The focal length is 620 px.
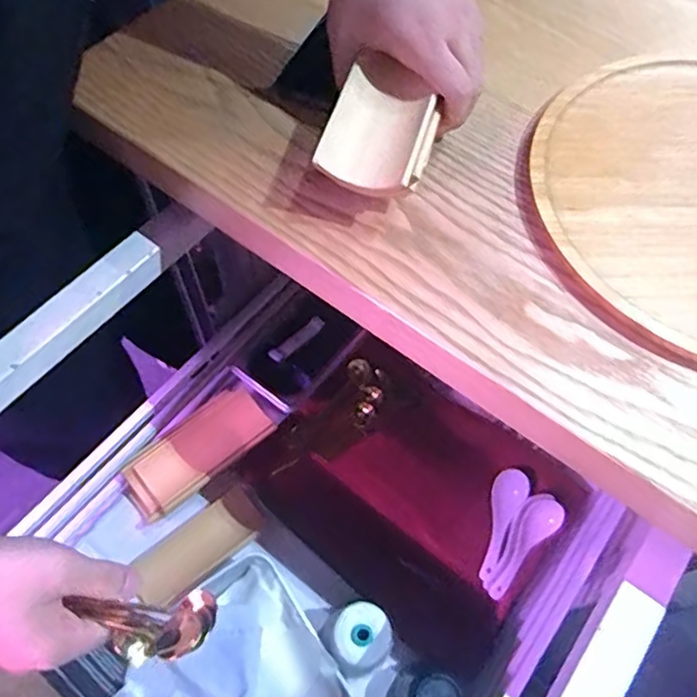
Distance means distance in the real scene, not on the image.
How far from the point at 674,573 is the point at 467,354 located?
19.3cm

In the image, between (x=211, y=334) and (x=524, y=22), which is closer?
(x=524, y=22)

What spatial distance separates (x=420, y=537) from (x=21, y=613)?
47.3cm

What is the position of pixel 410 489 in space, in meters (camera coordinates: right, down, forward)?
(0.077, 0.173, 0.761)

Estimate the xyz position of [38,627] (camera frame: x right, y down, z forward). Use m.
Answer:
(-0.182, 0.164, 0.363)

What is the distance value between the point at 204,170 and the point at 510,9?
1.056ft

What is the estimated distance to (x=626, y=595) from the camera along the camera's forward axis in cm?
39.8

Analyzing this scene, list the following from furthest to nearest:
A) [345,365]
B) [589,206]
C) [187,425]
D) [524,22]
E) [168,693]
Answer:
1. [345,365]
2. [187,425]
3. [168,693]
4. [524,22]
5. [589,206]

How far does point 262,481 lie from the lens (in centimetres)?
75.5

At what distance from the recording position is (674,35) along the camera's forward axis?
0.533 metres

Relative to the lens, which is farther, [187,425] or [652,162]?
[187,425]

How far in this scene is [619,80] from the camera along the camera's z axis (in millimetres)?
496

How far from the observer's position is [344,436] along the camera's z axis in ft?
2.604

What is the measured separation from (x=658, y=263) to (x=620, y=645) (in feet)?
0.810

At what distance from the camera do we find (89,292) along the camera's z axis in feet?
1.617

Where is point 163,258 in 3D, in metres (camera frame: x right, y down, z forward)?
(-0.164, -0.080, 0.549)

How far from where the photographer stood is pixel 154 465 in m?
0.722

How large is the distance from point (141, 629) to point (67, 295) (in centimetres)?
25.6

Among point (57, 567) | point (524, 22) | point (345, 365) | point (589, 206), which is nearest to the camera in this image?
point (57, 567)

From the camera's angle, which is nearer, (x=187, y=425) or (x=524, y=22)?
(x=524, y=22)

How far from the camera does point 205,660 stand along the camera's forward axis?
1.966 ft

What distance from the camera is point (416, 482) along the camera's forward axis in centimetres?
76.4

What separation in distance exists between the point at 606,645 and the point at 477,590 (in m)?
0.325
